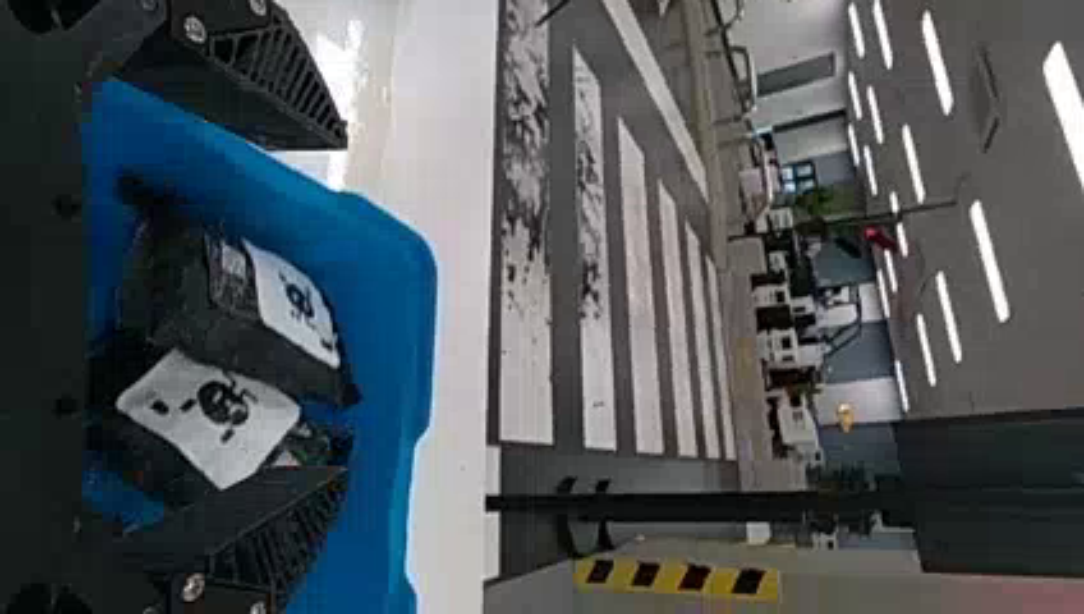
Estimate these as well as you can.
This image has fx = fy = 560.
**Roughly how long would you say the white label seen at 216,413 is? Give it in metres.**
0.064

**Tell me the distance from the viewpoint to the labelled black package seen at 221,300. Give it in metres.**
0.215

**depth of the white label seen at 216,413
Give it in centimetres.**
23.7

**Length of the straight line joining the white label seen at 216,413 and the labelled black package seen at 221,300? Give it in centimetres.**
5.5

